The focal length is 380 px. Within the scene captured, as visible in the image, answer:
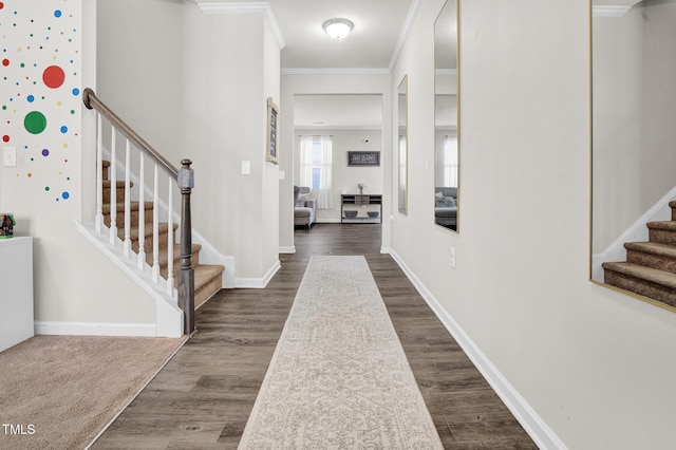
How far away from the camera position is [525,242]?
1434 mm

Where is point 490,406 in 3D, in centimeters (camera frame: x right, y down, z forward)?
(62, 74, 155)

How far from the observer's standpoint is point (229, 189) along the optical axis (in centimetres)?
350

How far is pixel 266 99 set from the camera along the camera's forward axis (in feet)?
11.8

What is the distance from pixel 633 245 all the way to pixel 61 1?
2.95 metres

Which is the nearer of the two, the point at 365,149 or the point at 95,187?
the point at 95,187

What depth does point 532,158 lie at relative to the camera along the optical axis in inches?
54.1

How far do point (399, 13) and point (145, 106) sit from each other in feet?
8.37

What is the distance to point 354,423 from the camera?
143 cm

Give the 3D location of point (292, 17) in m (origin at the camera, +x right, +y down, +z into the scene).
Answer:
(-0.45, -2.05, 3.75)

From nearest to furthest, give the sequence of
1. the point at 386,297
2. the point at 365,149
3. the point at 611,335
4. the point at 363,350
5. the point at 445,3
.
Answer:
the point at 611,335, the point at 363,350, the point at 445,3, the point at 386,297, the point at 365,149

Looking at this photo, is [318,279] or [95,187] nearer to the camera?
[95,187]

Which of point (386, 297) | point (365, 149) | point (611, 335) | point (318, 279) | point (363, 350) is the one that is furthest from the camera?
point (365, 149)

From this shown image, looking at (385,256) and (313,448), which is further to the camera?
(385,256)

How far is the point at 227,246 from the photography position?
11.5 feet

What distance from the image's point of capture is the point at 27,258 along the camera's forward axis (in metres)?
2.18

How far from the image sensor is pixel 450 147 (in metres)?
2.40

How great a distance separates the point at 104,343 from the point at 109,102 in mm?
2350

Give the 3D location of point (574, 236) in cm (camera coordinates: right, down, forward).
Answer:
(70, 3, 113)

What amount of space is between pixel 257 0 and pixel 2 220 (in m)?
2.61

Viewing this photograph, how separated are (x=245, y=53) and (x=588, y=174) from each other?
3185mm

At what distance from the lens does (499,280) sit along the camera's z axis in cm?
167

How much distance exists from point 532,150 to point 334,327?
159 centimetres
